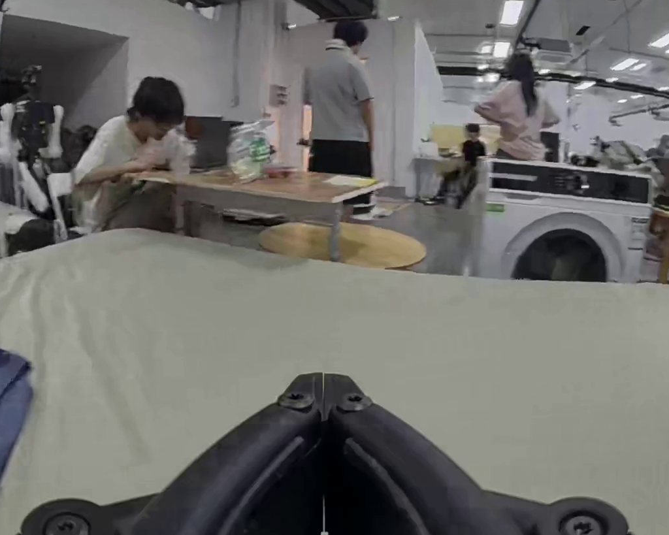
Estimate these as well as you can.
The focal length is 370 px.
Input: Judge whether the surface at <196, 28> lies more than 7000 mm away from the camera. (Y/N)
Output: N
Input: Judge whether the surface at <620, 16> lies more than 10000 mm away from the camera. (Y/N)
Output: N
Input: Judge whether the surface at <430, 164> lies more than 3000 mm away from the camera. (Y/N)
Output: Y
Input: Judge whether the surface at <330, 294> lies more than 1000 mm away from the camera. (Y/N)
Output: N
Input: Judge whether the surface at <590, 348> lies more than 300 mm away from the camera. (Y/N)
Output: Y
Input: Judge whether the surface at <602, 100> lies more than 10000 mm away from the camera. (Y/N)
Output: N
